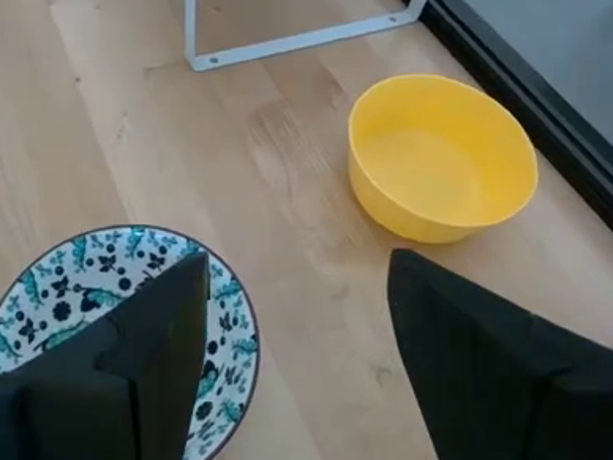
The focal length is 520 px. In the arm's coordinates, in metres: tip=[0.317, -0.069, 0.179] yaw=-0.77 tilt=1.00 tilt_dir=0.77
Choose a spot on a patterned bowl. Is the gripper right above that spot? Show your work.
Patterned bowl: pixel (97, 266)
Spot straight below the gripper: (247, 439)
Offset right in the image: about -0.079 m
Offset up in the image: about 0.073 m
Image right, in the arm's axes = (cos(yaw), sin(yaw)) = (cos(-0.77), sin(-0.77)) = (0.718, -0.696)
Image up, in the arm's axes = (-sin(yaw), cos(yaw)) = (0.696, 0.718)
Move = offset right * image right + offset up * image up = -0.079 * (0.718, -0.696) + 0.073 * (0.696, 0.718) = (-0.006, 0.107) m
Goal = tip + move = (0.317, -0.069) + (-0.006, 0.107) = (0.311, 0.038) m
Distance to move = sqrt((-0.006)^2 + 0.107^2) = 0.107 m
Lined up (within 0.02 m)? 0.107 >= 0.02, so no
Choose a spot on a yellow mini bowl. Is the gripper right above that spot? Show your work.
Yellow mini bowl: pixel (441, 150)
Spot straight below the gripper: (247, 439)
Offset right in the image: about 0.141 m
Offset up in the image: about 0.189 m
Image right, in the arm's axes = (cos(yaw), sin(yaw)) = (cos(-0.77), sin(-0.77)) = (0.718, -0.696)
Image up, in the arm's axes = (-sin(yaw), cos(yaw)) = (0.696, 0.718)
Move = offset right * image right + offset up * image up = 0.141 * (0.718, -0.696) + 0.189 * (0.696, 0.718) = (0.233, 0.038) m
Goal = tip + move = (0.317, -0.069) + (0.233, 0.038) = (0.550, -0.031) m
Distance to move = sqrt(0.233^2 + 0.038^2) = 0.236 m
Lined up (within 0.02 m)? 0.236 >= 0.02, so no
